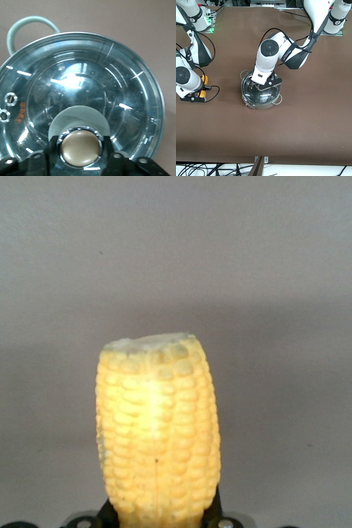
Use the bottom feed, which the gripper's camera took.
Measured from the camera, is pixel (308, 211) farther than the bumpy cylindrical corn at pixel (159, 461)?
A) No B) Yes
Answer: B) Yes
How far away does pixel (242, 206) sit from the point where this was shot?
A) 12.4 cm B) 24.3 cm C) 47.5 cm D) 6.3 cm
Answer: B) 24.3 cm
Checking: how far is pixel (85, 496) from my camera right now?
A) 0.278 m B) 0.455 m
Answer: A) 0.278 m
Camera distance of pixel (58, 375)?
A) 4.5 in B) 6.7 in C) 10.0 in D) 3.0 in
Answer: C) 10.0 in
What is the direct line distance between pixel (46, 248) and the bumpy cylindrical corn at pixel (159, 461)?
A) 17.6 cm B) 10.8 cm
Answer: A) 17.6 cm
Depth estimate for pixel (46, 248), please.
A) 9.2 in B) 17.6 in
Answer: A) 9.2 in
